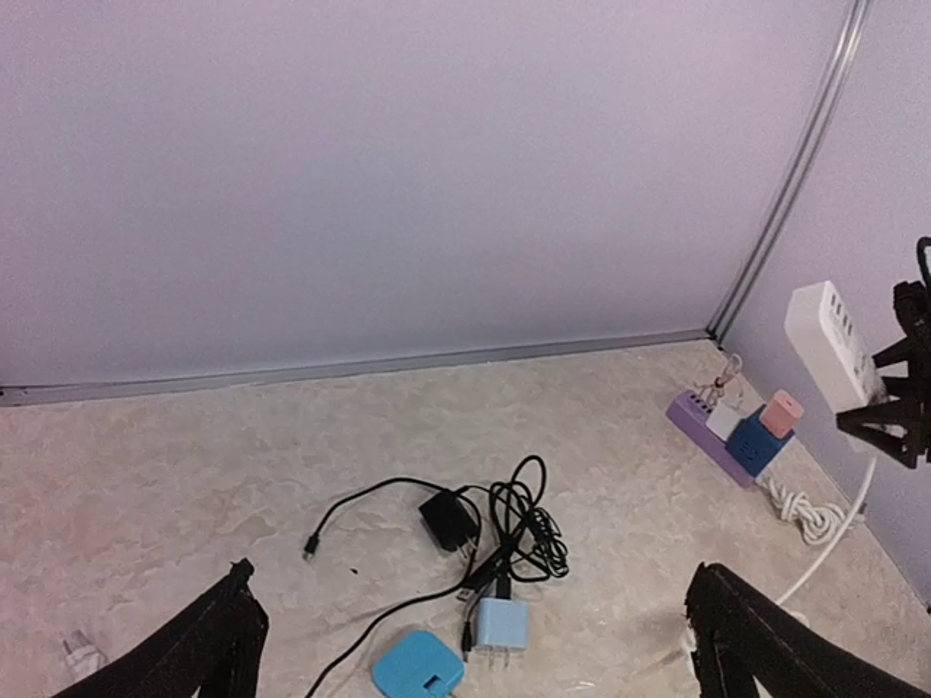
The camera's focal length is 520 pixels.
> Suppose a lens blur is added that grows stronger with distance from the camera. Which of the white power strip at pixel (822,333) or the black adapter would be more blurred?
the black adapter
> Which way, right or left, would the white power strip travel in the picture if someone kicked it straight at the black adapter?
left
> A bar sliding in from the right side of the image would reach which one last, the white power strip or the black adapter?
the black adapter
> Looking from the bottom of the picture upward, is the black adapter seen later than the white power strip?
no
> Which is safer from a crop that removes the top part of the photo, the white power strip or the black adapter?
the black adapter
